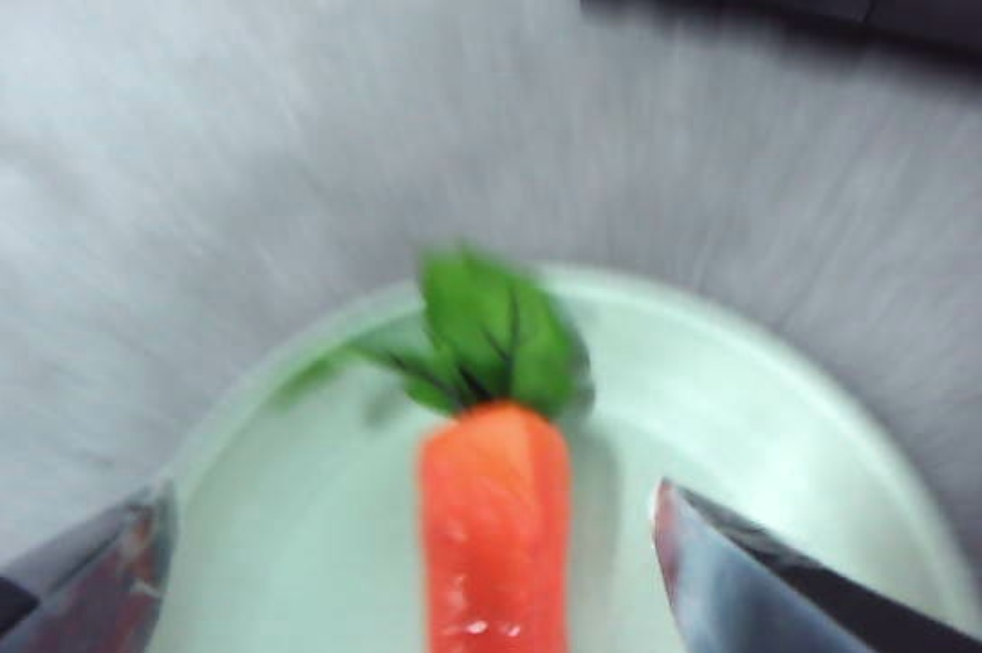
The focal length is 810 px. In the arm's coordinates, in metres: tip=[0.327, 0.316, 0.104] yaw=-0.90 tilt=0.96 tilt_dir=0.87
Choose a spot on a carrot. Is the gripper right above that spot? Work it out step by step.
Carrot: at (493, 565)
Where the gripper would land: (485, 594)
Offset right in the picture ≈ 0.003 m
Offset up in the picture ≈ 0.005 m
Picture right, in the arm's axes = (cos(yaw), sin(yaw)) = (cos(-0.90), sin(-0.90)) = (0.622, -0.783)
Picture up, in the arm's axes = (-sin(yaw), cos(yaw)) = (0.783, 0.622)
Move = offset right × picture right + offset up × picture up = 0.003 × (0.622, -0.783) + 0.005 × (0.783, 0.622) = (0.006, 0.001) m
Target = tip + move = (0.327, 0.316) + (0.006, 0.001) = (0.333, 0.317) m
Length of the move = √(0.006² + 0.001²) = 0.006 m
Lined up (within 0.02 m)? 0.006 < 0.02, so yes
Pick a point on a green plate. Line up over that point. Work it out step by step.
Green plate: at (277, 599)
Where the gripper would land: (485, 594)
Offset right in the picture ≈ -0.065 m
Offset up in the picture ≈ 0.011 m
Picture right, in the arm's axes = (cos(yaw), sin(yaw)) = (cos(-0.90), sin(-0.90)) = (0.622, -0.783)
Picture up, in the arm's axes = (-sin(yaw), cos(yaw)) = (0.783, 0.622)
Move = offset right × picture right + offset up × picture up = -0.065 × (0.622, -0.783) + 0.011 × (0.783, 0.622) = (-0.032, 0.058) m
Target = tip + move = (0.327, 0.316) + (-0.032, 0.058) = (0.295, 0.374) m
Length of the move = √((-0.032)² + 0.058²) = 0.066 m
Lined up already (within 0.02 m)? 0.066 ≥ 0.02, so no
